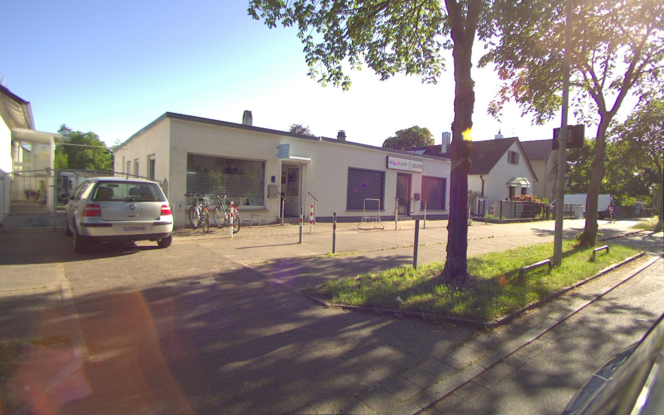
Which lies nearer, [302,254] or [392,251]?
[302,254]

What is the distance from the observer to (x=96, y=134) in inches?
3054

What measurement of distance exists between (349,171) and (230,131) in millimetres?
5752

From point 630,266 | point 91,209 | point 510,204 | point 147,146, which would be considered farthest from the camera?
point 510,204

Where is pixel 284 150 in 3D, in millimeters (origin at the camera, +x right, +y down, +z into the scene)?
(-1593, -1893, 12693)

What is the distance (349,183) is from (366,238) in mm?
5709

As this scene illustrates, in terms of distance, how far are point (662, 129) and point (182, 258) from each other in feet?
89.7

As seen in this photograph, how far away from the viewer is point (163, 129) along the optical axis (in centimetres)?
1116

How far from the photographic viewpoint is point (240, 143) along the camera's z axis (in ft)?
39.7

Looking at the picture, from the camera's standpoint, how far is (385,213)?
17217 millimetres

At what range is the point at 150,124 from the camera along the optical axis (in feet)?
39.5

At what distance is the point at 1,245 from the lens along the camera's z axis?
682 cm

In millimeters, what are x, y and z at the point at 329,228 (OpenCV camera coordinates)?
(61, 860, 12468)

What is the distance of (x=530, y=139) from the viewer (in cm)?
5097

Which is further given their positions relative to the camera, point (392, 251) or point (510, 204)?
point (510, 204)

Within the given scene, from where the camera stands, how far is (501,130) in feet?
95.2

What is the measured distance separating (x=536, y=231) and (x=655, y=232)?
8.21 m

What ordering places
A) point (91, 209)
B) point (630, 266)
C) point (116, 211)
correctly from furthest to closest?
point (630, 266)
point (116, 211)
point (91, 209)

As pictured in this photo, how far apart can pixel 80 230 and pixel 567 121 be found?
9875 mm

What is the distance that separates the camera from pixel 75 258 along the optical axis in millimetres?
6080

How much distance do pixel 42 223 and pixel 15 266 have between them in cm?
448

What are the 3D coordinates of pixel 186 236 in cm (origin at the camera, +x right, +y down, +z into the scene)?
(-372, 83, 906)
